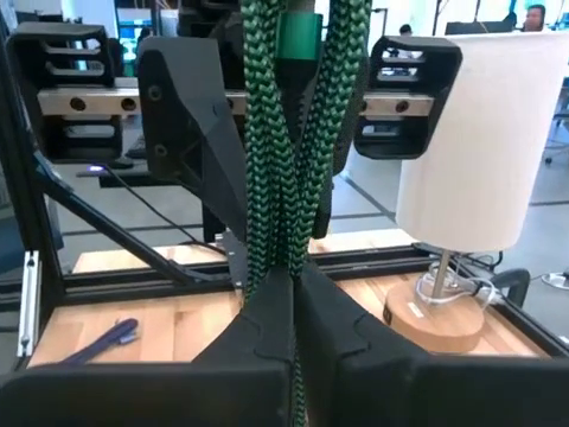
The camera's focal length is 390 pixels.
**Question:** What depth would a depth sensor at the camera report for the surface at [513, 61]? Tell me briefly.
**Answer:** Estimated at 40.5 cm.

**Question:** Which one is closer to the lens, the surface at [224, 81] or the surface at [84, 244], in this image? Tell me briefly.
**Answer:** Should be the surface at [224, 81].

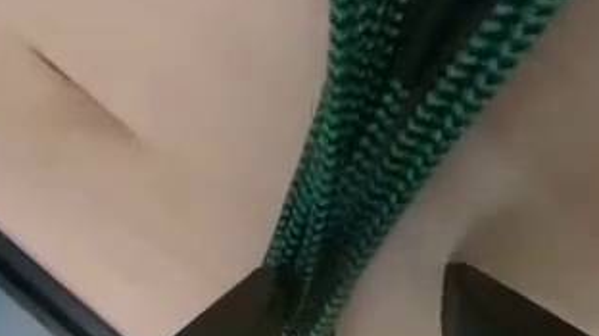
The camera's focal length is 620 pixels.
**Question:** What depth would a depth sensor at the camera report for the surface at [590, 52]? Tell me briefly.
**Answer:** Estimated at 8.6 cm.

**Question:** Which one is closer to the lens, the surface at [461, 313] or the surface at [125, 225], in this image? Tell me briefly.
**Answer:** Should be the surface at [461, 313].

